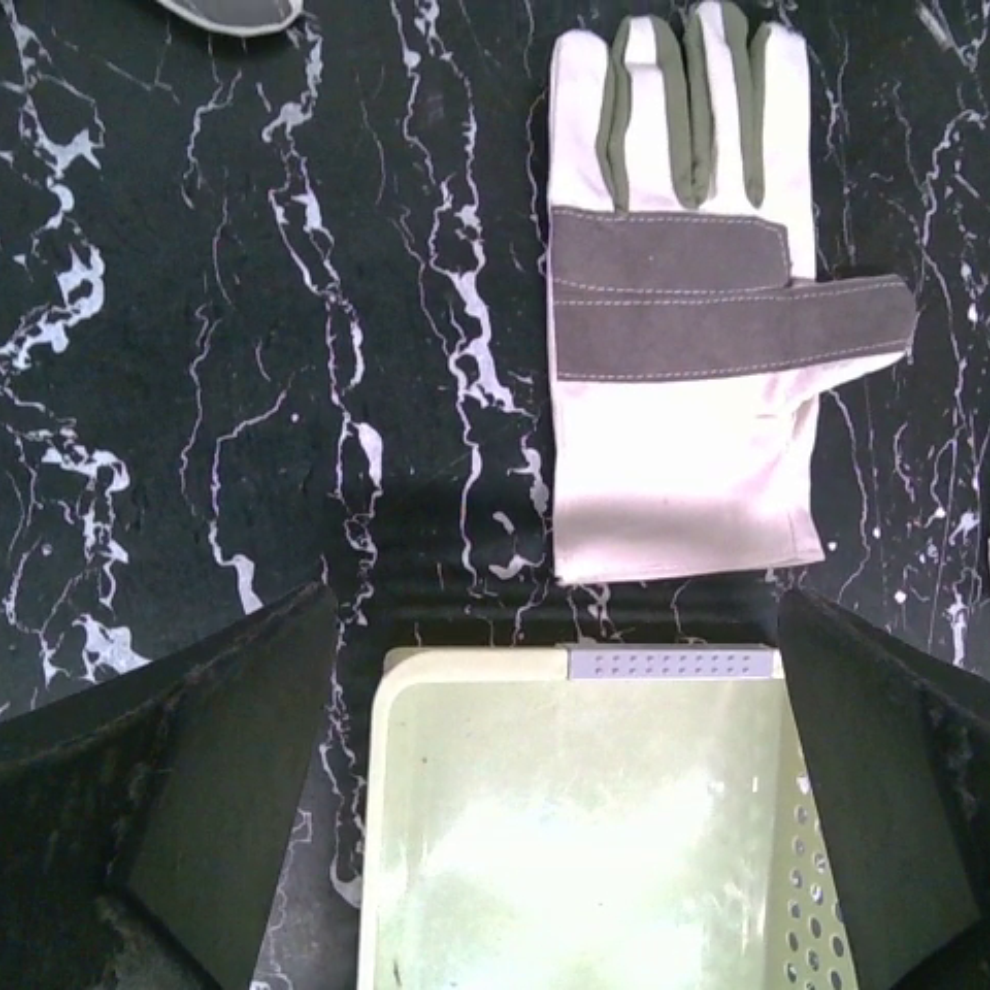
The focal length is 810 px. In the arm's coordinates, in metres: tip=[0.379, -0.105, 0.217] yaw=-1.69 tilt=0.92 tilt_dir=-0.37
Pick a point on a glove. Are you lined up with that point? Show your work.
Glove: at (696, 345)
Going straight down, the gripper lands at: (412, 550)
Error right in the picture ~ 0.126 m
Error up in the picture ~ 0.092 m
Picture right, in the arm's axes = (cos(yaw), sin(yaw)) = (cos(-1.69), sin(-1.69)) = (-0.119, -0.993)
Picture up, in the arm's axes = (-sin(yaw), cos(yaw)) = (0.993, -0.119)
Move = error right * picture right + error up * picture up = 0.126 * (-0.119, -0.993) + 0.092 * (0.993, -0.119) = (0.076, -0.136) m
Goal = tip + move = (0.379, -0.105) + (0.076, -0.136) = (0.455, -0.241) m
Length of the move = sqrt(0.076**2 + (-0.136)**2) = 0.156 m
Lined up (within 0.02 m)? 0.156 >= 0.02, so no
